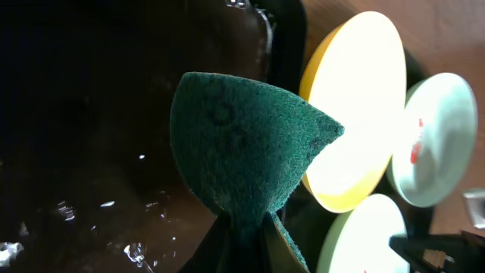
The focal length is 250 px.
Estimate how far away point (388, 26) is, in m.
0.238
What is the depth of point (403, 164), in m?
0.342
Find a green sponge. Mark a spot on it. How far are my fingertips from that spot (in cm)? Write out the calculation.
Where the fingertips would meet: at (242, 224), depth: about 9.5 cm
Green sponge: at (250, 133), depth: about 8.7 cm
Forward = object depth - fingertip depth = 8.7 - 9.5 = -0.8 cm
Right of the fingertips: about 0.3 cm
Down from the fingertips: about -3.5 cm
Distance = sqrt(forward^2 + right^2 + down^2) = sqrt((-0.8)^2 + 0.3^2 + (-3.5)^2) = 3.6 cm
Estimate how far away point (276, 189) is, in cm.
8.6
